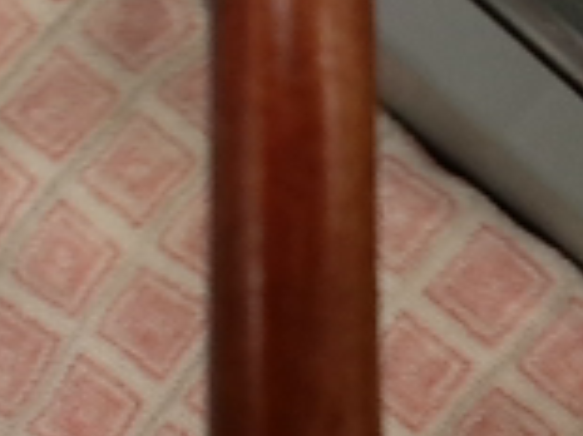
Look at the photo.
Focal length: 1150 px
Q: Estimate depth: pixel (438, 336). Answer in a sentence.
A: It's about 0.221m away.
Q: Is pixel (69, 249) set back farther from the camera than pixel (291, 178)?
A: Yes
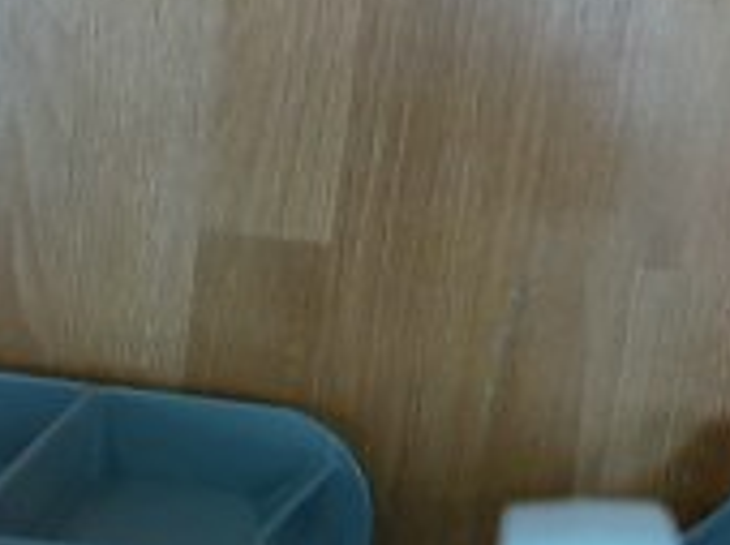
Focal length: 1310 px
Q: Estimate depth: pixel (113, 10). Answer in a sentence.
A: It's about 0.269m away.
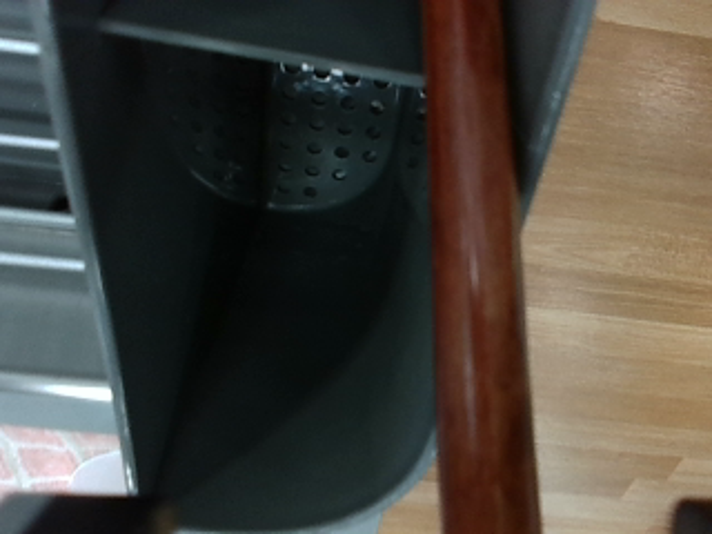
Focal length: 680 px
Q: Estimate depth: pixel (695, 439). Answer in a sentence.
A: It's about 0.389m away.
